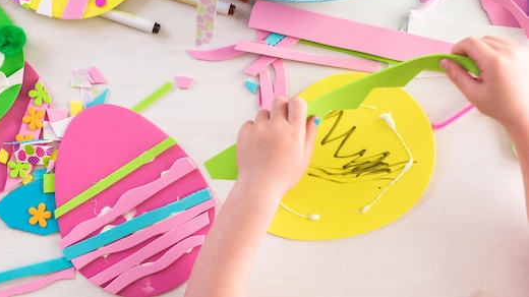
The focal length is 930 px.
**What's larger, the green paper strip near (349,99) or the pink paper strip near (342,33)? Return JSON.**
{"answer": "green paper strip"}

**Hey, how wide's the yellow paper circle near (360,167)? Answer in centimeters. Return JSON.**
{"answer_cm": 13.3}

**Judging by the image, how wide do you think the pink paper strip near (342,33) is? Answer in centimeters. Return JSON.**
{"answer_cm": 2.4}

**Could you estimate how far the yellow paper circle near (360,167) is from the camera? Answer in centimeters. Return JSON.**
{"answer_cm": 79.7}

